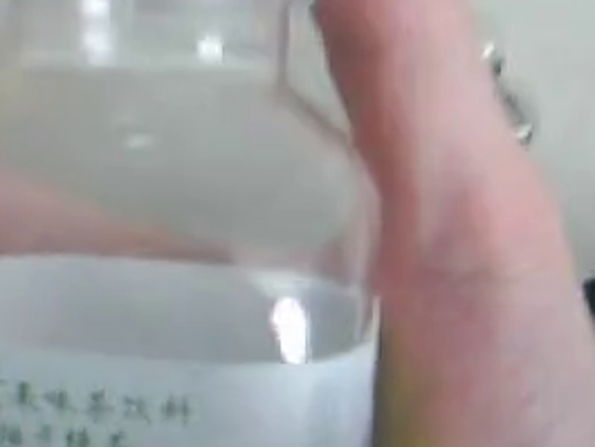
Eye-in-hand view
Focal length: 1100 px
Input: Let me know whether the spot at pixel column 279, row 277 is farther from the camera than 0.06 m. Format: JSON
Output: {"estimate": true}
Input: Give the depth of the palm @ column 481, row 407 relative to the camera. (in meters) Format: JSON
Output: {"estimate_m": 0.142}
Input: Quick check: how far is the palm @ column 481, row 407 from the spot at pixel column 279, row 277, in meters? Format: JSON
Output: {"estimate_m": 0.042}
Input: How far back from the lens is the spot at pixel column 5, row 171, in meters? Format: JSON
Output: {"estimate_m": 0.113}
